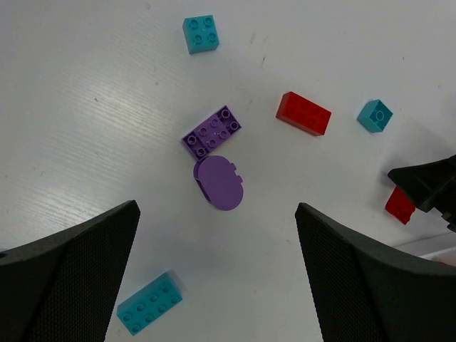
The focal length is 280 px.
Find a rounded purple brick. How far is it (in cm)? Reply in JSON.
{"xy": [219, 182], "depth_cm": 29.9}
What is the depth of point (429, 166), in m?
0.325
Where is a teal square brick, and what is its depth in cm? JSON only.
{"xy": [201, 33], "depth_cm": 29.5}
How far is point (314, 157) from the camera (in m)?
0.365
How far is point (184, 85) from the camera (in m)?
0.312
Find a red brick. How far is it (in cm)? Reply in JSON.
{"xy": [303, 112], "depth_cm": 33.6}
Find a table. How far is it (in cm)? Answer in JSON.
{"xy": [217, 284], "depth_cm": 33.7}
